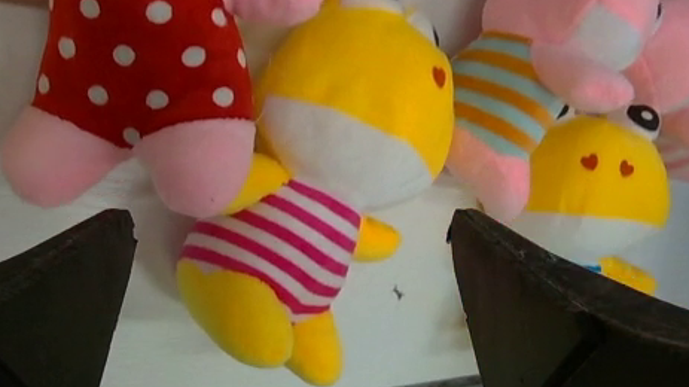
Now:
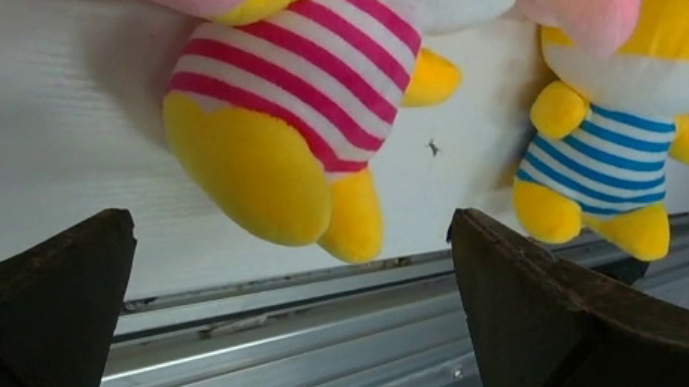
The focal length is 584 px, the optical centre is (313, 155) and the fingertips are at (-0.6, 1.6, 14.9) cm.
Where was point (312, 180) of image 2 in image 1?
[278, 319]
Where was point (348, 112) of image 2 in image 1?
[306, 270]
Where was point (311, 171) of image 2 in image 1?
[278, 313]
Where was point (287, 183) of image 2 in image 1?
[259, 321]
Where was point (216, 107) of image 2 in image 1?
[211, 269]
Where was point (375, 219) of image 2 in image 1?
[336, 349]
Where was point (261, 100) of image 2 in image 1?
[241, 264]
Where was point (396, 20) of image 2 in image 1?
[337, 204]
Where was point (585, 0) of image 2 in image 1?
[487, 179]
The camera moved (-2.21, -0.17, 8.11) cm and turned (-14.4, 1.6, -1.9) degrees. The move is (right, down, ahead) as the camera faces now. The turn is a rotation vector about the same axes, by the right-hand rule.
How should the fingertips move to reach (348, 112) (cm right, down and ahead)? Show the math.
Match in image 1: (306, 270)
Lens distortion: small
With the camera's turn undone = (306, 270) rotated by (14.4, -1.6, 1.9) degrees = (289, 121)
Disparity in x = 289 - 348 = -59 px
Pixels from centre = 289 - 313 = -24 px
Depth = (focal length * move right - pixels from centre * move ahead) / disparity = (584 * (-2.21) - (-24) * 8.11) / (-59) = (-1290.64 - (-194.64)) / (-59) = -1096 / (-59) = 18.6 cm
Right of the camera = (x - centre x) * depth / focal length = (348 - 313) * 18.6 / 584 = 1.1 cm
Down from the camera = (y - centre y) * depth / focal length = (112 - 155) * 18.6 / 584 = -1.4 cm
Offset = (right, down, depth) - fingertips = (1.1, -1.4, 18.6) - (-0.6, 1.6, 14.9) = (1.7, -3.0, 3.7) cm
Between the fingers? no
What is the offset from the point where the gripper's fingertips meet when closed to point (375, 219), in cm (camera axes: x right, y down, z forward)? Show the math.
Match in image 1: (336, 349)
Lens distortion: small
With the camera's turn undone = (336, 349) rotated by (14.4, -1.6, 1.9) degrees = (315, 196)
Disparity in x = 315 - 375 = -60 px
Pixels from centre = 315 - 313 = 2 px
Depth = (focal length * move right - pixels from centre * move ahead) / disparity = (584 * (-2.21) - 2 * 8.11) / (-60) = (-1290.64 - 16.22) / (-60) = -1306.86 / (-60) = 21.8 cm
Right of the camera = (x - centre x) * depth / focal length = (375 - 313) * 21.8 / 584 = 2.3 cm
Down from the camera = (y - centre y) * depth / focal length = (219 - 155) * 21.8 / 584 = 2.4 cm
Offset = (right, down, depth) - fingertips = (2.3, 2.4, 21.8) - (-0.6, 1.6, 14.9) = (2.9, 0.8, 6.9) cm
Between the fingers? no
